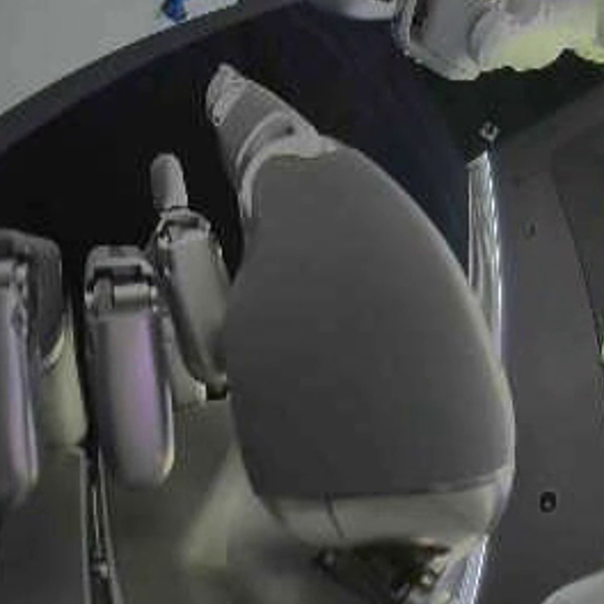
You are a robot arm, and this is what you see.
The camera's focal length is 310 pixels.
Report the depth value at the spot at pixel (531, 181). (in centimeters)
177.7 centimeters
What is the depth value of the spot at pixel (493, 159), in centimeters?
215.2 centimeters
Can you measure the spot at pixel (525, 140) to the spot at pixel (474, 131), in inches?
16.7 inches
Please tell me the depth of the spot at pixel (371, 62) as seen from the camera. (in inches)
55.6 inches
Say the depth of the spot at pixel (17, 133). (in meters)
0.174 meters
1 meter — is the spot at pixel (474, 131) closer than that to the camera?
no
